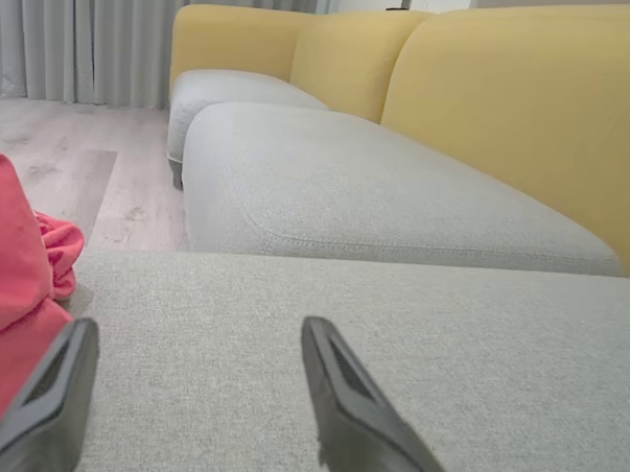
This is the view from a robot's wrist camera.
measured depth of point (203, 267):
17 inches
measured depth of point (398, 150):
46 inches
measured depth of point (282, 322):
14 inches
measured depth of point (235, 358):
12 inches
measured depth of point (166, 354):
11 inches
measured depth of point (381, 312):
15 inches
